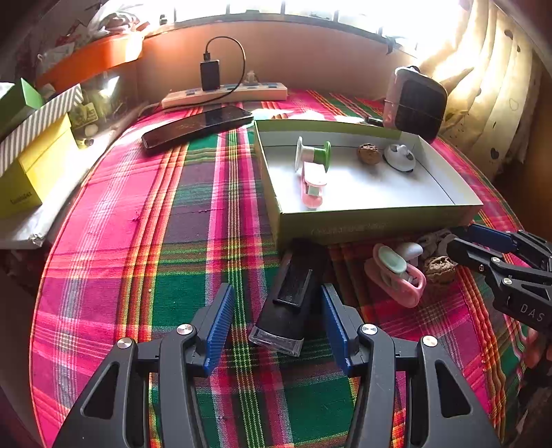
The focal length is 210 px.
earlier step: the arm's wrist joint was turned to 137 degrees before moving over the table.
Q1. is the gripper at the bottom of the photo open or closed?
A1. it's open, with a gap between its blue-tipped fingers.

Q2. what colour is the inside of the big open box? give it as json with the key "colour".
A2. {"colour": "white"}

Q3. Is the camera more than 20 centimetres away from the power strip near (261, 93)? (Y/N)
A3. Y

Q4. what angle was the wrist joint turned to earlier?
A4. 137 degrees

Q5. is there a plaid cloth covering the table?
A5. yes, the table has a plaid cloth on it.

